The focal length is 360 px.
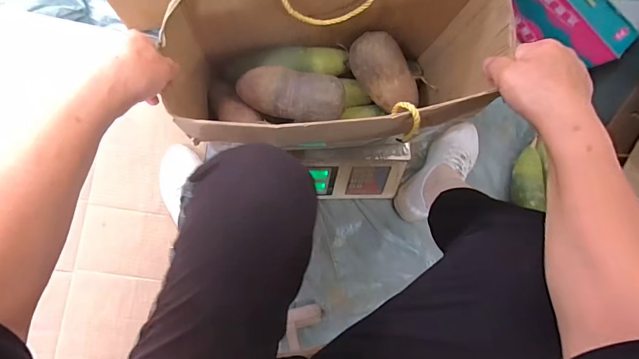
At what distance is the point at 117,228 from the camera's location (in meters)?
0.675

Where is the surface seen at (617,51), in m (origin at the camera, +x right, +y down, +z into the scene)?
(0.571, -0.251, 0.763)

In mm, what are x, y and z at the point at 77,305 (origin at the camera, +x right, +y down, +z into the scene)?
(-454, 236, 648)

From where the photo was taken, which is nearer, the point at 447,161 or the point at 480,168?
the point at 447,161

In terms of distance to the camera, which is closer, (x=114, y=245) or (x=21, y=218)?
(x=21, y=218)

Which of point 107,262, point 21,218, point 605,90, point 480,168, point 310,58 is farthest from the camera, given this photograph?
point 605,90

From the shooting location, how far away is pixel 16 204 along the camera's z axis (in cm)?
21.8

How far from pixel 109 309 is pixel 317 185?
46.5 cm

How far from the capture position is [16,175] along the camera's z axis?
21.9 cm

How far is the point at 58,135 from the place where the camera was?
9.64 inches

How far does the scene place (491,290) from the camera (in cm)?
38.6

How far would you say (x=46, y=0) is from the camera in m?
0.647

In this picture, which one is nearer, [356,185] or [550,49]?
[550,49]

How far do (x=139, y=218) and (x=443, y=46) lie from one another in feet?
2.016

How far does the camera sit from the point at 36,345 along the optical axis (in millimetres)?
606

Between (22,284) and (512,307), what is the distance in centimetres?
40.8

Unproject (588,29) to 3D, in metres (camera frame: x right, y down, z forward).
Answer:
(0.508, -0.290, 0.745)

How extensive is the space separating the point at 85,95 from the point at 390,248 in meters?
0.643

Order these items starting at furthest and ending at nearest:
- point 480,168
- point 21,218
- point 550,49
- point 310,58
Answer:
point 480,168 → point 310,58 → point 550,49 → point 21,218

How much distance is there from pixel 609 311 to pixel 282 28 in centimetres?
44.9

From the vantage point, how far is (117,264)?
675 millimetres

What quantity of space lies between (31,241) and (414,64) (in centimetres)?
58.8

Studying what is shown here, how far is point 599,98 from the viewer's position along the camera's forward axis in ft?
3.287
